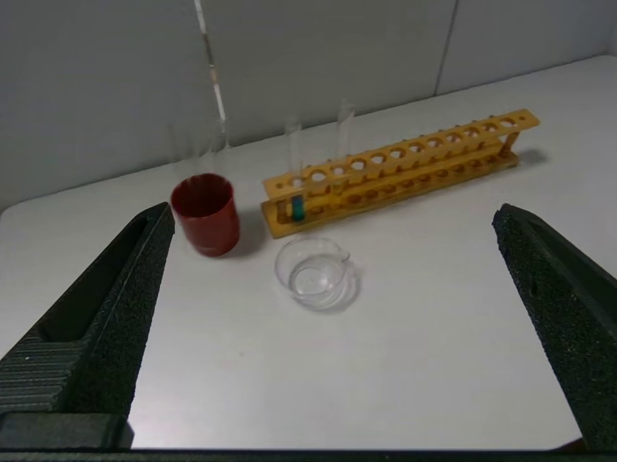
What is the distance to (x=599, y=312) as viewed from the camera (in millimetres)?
81

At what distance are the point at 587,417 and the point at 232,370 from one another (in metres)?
0.431

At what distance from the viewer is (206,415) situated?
44.2 cm

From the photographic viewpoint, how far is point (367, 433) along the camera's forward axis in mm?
426

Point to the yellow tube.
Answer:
(337, 190)

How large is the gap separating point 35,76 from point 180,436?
0.486 metres

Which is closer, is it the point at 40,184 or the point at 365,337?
the point at 365,337

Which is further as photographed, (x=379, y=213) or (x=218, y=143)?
(x=218, y=143)

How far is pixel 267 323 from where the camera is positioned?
50.5 centimetres

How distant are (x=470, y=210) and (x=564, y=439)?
0.301 metres

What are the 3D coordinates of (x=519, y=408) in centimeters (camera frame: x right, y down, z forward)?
(22.0, 18.5, 43.4)

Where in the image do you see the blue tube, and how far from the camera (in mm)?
(297, 206), 575 mm

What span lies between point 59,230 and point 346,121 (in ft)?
1.619

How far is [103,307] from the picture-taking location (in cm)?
8.3

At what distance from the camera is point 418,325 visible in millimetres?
496

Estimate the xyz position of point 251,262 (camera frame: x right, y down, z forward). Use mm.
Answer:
(-77, 42, 560)

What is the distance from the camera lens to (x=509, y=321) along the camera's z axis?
494 mm

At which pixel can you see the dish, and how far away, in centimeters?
(315,272), 54.5 centimeters

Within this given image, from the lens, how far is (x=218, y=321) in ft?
1.669

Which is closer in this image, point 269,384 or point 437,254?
point 269,384
